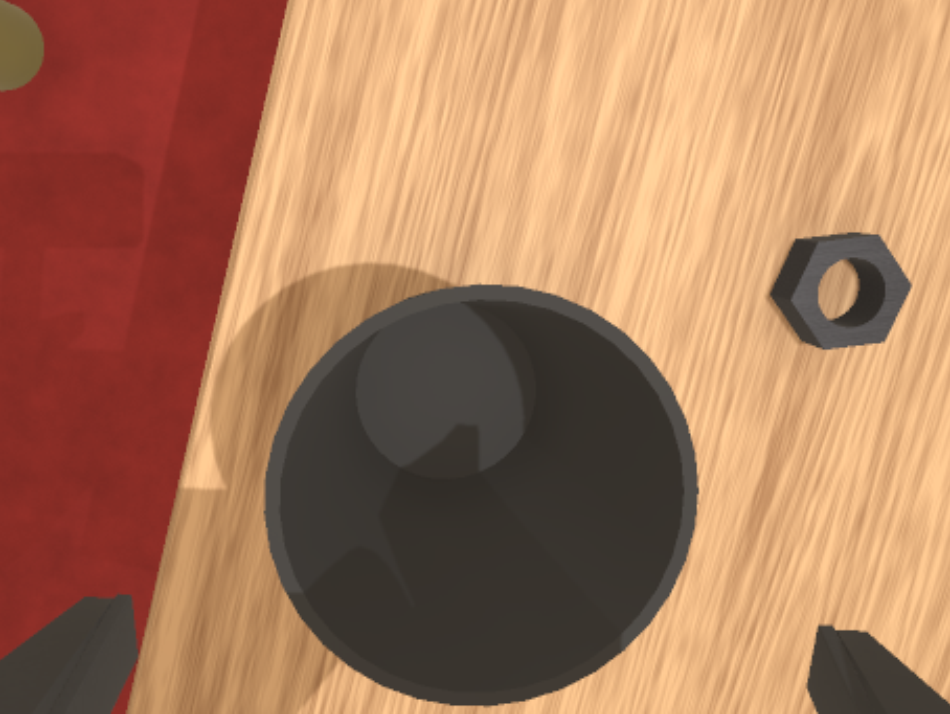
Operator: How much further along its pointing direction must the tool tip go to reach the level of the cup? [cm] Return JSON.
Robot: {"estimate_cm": 15.2}
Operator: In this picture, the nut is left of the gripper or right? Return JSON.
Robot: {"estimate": "right"}
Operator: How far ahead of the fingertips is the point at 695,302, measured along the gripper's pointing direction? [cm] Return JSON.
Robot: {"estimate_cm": 19.2}
